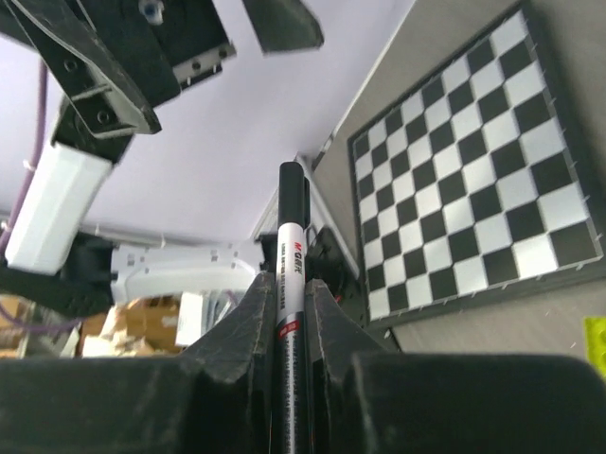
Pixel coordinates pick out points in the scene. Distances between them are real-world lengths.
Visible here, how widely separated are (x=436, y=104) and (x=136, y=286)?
0.443 metres

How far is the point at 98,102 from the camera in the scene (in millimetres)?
228

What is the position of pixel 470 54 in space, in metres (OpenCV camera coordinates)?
(0.202, -0.209, 0.495)

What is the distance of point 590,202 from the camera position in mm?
351

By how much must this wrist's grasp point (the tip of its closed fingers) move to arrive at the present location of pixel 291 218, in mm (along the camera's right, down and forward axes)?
(-1, -23, 14)

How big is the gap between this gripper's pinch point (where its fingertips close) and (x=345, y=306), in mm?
486

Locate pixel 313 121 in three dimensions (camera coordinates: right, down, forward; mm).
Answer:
(21, -206, 805)

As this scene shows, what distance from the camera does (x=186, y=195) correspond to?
84.3 cm

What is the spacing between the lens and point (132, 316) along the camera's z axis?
291.9 centimetres

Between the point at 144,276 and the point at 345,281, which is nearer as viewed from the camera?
the point at 144,276

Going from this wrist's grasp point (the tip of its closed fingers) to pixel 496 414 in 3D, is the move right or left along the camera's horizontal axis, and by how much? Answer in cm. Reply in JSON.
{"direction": "right", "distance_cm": 1.8}

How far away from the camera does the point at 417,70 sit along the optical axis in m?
0.594

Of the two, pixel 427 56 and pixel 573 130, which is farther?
pixel 427 56

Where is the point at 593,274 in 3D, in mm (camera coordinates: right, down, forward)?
(242, 40, 339)

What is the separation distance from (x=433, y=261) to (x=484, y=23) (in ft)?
0.996

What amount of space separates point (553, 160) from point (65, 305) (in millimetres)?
540

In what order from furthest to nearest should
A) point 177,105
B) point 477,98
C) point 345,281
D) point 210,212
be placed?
point 210,212 > point 177,105 > point 345,281 > point 477,98

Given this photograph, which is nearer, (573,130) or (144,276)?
(573,130)

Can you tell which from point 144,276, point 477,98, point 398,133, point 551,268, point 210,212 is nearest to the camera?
point 551,268

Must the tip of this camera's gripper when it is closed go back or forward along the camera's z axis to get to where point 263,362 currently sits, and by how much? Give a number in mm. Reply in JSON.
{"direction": "back", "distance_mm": 63}

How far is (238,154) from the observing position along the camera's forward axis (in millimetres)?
812

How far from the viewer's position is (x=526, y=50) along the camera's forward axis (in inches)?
16.92

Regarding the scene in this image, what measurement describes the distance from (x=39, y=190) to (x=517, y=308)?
477 mm

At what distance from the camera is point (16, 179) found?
71.9 cm

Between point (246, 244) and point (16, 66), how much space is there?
431 mm

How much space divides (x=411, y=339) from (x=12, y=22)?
0.498 m

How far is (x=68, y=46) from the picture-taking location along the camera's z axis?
7.79 inches
